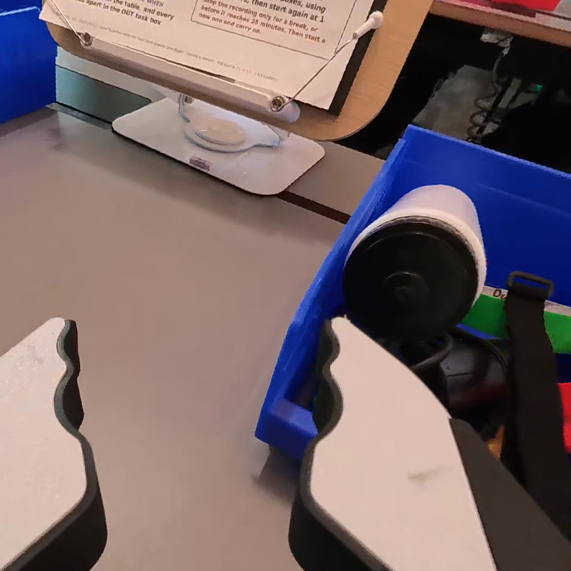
| camera distance difference point column 141, row 511 vs point column 434, row 407 | 4.5 inches |
| camera-to-point column 423, row 294 distance | 9.2 inches |
| point column 352, row 29 z distance from camera | 15.3 inches |
